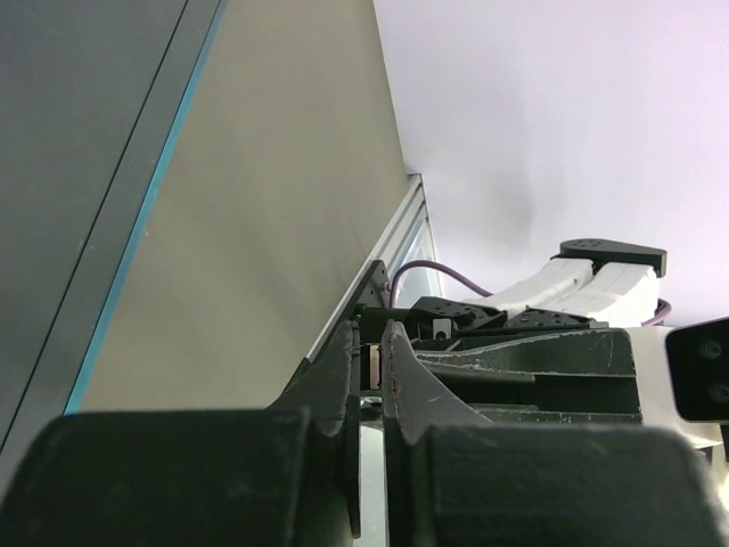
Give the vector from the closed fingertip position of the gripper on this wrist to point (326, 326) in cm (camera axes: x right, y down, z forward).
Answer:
(-4.3, 3.0, 27.5)

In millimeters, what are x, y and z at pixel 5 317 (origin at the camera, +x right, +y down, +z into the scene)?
(-116, 14, 140)

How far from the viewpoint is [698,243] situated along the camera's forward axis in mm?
582

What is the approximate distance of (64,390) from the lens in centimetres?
15.7

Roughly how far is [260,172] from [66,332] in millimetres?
197

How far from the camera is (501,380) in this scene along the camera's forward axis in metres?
0.19

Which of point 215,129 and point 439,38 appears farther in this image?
point 439,38

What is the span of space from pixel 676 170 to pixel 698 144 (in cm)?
3.6

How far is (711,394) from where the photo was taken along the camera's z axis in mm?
187

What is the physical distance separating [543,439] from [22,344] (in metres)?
0.17

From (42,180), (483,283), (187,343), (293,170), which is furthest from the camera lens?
(483,283)

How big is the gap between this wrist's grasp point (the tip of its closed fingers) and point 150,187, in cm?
11.8

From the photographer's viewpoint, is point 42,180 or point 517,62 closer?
point 42,180

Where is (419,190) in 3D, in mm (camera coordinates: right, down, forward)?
(73, -124, 661)

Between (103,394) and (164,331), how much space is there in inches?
1.82

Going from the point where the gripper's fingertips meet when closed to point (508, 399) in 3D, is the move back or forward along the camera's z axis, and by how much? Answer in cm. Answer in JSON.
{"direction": "forward", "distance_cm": 4.2}

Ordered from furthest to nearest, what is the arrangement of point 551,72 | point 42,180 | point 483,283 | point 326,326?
1. point 483,283
2. point 551,72
3. point 326,326
4. point 42,180

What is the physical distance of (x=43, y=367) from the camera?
151mm

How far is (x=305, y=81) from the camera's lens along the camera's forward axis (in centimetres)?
38.4

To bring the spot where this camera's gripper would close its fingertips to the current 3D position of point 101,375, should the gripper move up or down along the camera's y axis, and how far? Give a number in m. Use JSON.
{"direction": "down", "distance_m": 0.030}

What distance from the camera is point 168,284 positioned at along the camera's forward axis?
251 mm

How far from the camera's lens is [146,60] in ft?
0.61

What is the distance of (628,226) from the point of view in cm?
60.0

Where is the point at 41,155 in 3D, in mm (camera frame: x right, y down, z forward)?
(-111, -40, 149)

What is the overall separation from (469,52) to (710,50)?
24.9cm

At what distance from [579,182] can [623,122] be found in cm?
8.9

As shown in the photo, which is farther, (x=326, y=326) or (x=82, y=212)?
(x=326, y=326)
